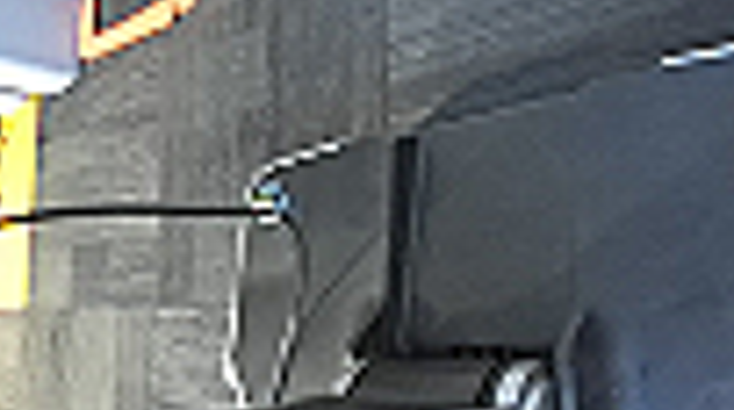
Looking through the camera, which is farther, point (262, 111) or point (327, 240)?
point (262, 111)

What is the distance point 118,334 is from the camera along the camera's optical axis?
1368mm

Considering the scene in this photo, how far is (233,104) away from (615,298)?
92.0 centimetres

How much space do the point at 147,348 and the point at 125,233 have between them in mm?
268

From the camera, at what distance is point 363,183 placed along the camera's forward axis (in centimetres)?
70.6

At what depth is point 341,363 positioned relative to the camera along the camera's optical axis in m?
0.66

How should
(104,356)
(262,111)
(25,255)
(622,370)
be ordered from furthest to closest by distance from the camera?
(25,255) > (104,356) > (262,111) > (622,370)

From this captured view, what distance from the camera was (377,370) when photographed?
1.806 feet

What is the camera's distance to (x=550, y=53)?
87.6 cm

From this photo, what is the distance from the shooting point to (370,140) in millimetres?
715

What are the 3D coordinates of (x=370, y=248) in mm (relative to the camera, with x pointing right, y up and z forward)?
(3, -46, 675)

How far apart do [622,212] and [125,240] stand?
1.14 meters

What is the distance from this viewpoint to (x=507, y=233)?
61.9cm

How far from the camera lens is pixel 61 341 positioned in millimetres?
1509

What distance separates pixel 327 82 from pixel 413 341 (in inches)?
24.02

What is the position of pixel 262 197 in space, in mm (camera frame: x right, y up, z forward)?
(-131, 9, 778)

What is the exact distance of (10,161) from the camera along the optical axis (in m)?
1.77

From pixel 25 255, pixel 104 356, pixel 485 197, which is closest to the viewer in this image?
pixel 485 197

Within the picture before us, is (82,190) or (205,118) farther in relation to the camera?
(82,190)

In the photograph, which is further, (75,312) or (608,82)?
(75,312)

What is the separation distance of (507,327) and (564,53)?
17.47 inches

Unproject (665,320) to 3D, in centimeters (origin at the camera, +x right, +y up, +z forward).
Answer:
(22.5, -8.7, 48.8)

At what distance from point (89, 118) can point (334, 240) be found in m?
1.15
